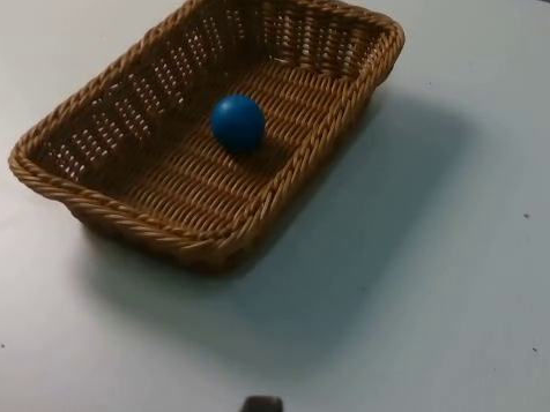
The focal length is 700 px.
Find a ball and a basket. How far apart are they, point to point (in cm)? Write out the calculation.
Ball: at (238, 121), depth ≈ 54.9 cm
Basket: at (178, 175), depth ≈ 56.1 cm
Difference across the image ≈ 6.4 cm
Depth difference = 56.1 − 54.9 = 1.2 cm
Straight-line distance = √(difference across the image² + depth difference²) = √(6.4² + 1.2²) = 6.5 cm
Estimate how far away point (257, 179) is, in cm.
55.6
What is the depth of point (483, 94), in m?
0.64
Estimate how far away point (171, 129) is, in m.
0.60
